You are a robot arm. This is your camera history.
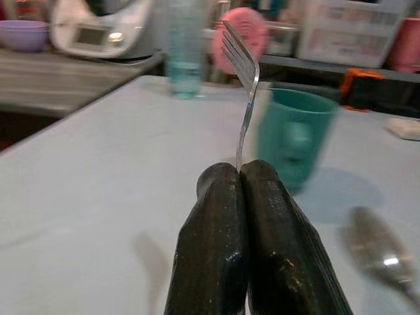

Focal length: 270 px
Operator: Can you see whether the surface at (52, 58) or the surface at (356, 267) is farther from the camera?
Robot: The surface at (52, 58).
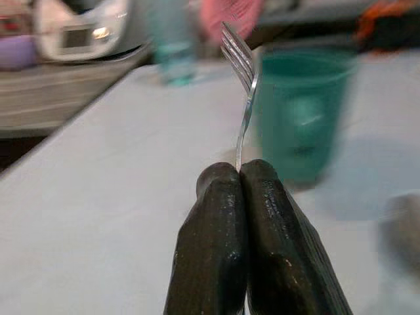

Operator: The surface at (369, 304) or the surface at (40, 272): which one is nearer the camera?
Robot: The surface at (369, 304).
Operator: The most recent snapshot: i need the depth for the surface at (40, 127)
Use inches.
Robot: 16.4 in.
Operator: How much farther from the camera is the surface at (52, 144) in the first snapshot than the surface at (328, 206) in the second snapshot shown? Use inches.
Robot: 4.9 in.
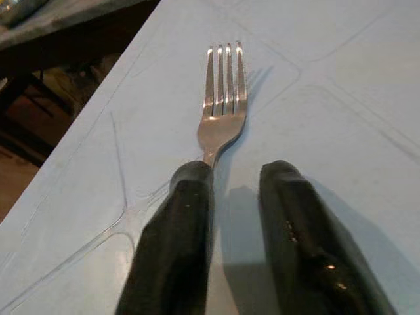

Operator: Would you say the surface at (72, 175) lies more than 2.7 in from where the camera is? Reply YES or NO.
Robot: YES.
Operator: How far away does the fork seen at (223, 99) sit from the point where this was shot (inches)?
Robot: 5.9 in.
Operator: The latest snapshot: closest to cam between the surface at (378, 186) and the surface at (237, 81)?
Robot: The surface at (378, 186).
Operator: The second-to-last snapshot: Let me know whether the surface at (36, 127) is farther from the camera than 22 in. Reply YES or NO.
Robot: NO.
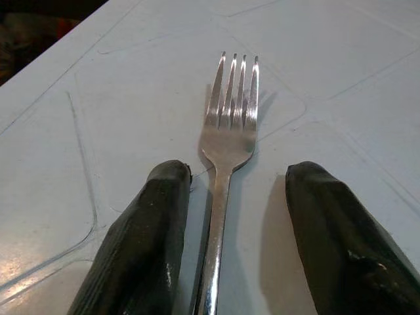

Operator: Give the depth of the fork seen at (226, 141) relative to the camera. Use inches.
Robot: 4.9 in.
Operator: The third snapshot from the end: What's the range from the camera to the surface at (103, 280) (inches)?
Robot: 6.8 in.
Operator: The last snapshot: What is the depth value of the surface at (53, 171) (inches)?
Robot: 4.4 in.
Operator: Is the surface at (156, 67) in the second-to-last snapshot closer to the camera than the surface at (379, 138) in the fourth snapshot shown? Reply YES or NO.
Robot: NO.
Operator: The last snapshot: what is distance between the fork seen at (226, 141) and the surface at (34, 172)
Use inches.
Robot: 3.3 in.
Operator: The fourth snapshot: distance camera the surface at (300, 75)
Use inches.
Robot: 6.3 in.
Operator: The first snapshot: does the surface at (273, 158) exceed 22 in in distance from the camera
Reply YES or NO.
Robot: NO.
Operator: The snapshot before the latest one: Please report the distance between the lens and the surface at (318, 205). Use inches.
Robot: 2.9 in.
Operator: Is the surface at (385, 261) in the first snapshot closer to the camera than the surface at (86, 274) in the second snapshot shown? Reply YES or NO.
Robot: NO.
